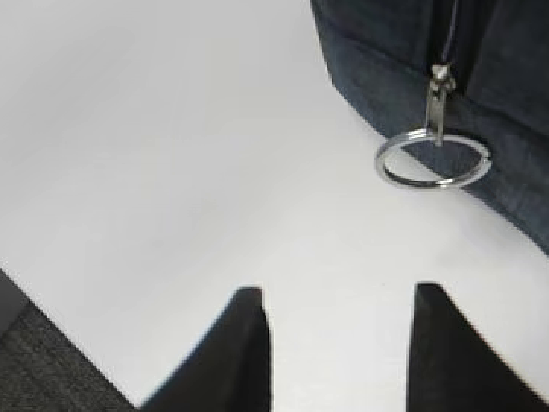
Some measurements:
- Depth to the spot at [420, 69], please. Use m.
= 0.159
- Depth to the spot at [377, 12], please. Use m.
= 0.151
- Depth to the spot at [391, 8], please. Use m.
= 0.147
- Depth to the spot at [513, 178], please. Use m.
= 0.185
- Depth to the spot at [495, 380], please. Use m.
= 0.087
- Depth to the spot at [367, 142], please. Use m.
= 0.269
